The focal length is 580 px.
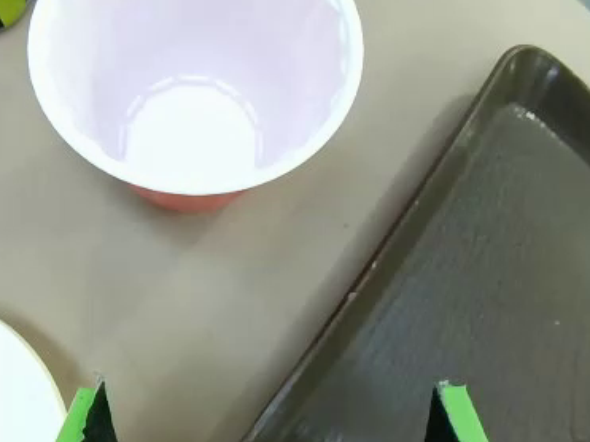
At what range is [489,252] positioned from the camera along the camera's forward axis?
0.27m

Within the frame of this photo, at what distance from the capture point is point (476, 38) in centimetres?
29.8

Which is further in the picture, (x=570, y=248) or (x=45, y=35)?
(x=570, y=248)

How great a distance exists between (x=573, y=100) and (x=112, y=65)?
0.23 meters

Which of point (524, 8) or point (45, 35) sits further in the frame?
point (524, 8)

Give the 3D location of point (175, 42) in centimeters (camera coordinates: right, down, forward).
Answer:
(-4.9, -7.5, 23.1)

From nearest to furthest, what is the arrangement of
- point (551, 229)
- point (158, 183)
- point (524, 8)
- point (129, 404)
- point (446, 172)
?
point (158, 183)
point (129, 404)
point (446, 172)
point (551, 229)
point (524, 8)

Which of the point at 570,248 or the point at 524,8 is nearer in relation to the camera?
the point at 570,248

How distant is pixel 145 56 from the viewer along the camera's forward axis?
0.23 metres

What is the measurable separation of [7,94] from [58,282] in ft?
0.31

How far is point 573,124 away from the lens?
288mm

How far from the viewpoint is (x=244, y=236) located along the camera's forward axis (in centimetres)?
25.5

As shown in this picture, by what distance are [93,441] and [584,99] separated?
0.917 feet

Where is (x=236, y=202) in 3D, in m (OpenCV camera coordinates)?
(-0.026, -0.008, 0.257)

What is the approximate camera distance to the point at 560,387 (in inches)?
10.51

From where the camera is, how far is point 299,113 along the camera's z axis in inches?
7.74

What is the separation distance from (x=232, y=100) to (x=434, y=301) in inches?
5.21

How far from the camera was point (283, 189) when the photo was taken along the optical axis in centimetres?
26.2

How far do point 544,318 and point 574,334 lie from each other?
0.02 m

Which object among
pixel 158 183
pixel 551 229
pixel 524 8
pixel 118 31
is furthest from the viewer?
pixel 524 8

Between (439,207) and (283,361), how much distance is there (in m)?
0.10

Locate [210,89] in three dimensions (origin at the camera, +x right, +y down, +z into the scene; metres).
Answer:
(-0.039, -0.061, 0.262)

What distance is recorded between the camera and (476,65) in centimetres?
29.5
